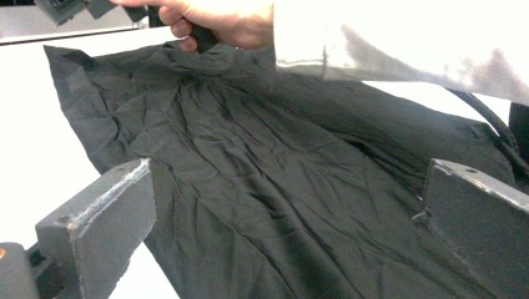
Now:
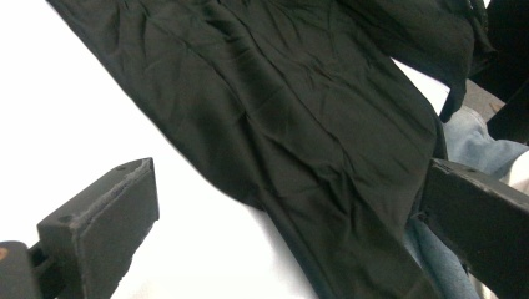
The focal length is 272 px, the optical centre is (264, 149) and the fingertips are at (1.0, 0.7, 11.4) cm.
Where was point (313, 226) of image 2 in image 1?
out of view
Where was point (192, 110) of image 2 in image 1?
out of view
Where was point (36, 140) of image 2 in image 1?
out of view
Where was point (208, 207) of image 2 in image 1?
out of view
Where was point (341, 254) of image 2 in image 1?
out of view
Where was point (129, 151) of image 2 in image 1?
out of view
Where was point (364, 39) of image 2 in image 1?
[404, 193]
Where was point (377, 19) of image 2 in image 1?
[412, 167]
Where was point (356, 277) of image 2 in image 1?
out of view
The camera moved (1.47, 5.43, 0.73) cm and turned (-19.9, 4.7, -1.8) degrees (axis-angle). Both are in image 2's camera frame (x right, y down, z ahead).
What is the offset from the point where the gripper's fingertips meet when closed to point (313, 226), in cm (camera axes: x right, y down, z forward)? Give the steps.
Match in image 1: out of view, so can't triangulate
Estimated depth: about 13.4 cm
Right of the camera = (x - centre x) * depth / focal length = (313 - 264) * 13.4 / 272 = 2.4 cm
Down from the camera = (y - centre y) * depth / focal length = (226 - 149) * 13.4 / 272 = 3.8 cm
From the fingertips = (right, down, depth) - fingertips = (2.4, 3.8, 13.4) - (1.0, 0.7, 11.4) = (1.4, 3.1, 2.0) cm
If I closed now, would that point be between the fingertips? no
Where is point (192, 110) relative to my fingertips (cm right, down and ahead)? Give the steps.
Match in image 1: out of view, so can't triangulate
Estimated depth: about 15.0 cm
Right of the camera = (x - centre x) * depth / focal length = (192 - 264) * 15.0 / 272 = -4.0 cm
Down from the camera = (y - centre y) * depth / focal length = (110 - 149) * 15.0 / 272 = -2.2 cm
From the fingertips = (right, down, depth) - fingertips = (-4.0, -2.2, 15.0) - (1.0, 0.7, 11.4) = (-5.0, -2.9, 3.6) cm
If I closed now, would that point be between the fingertips? no
